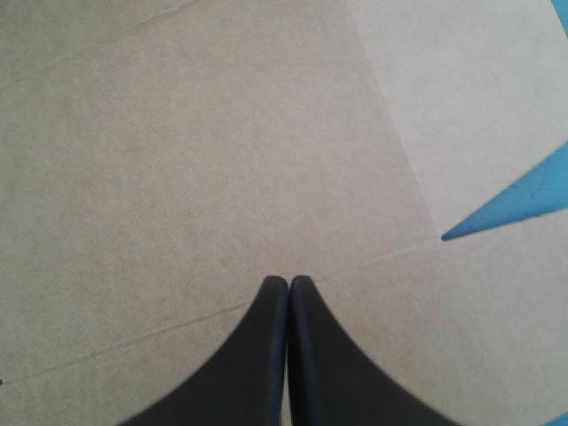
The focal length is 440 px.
depth reading for the spot at pixel (133,108) ... 28 centimeters
estimated depth of the spot at pixel (382,333) ... 24 centimeters
distance between the spot at pixel (397,287) and the spot at pixel (136,302) ... 15 centimeters
